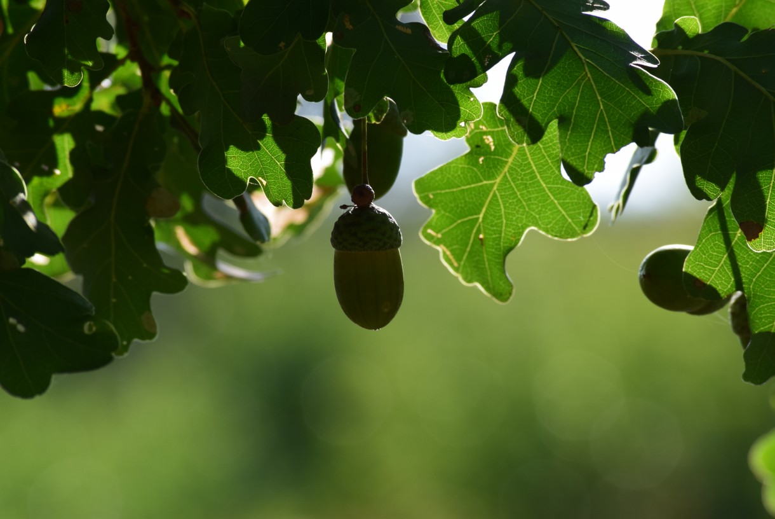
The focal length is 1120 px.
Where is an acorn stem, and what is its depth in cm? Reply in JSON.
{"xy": [363, 152], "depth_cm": 24.9}
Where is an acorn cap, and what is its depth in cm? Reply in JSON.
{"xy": [366, 230], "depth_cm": 25.2}
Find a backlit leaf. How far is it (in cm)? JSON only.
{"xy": [500, 202], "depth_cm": 26.8}
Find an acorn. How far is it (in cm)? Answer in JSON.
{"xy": [366, 261], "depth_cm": 24.8}
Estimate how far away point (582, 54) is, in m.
0.213
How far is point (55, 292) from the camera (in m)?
0.246
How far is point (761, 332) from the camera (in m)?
0.239
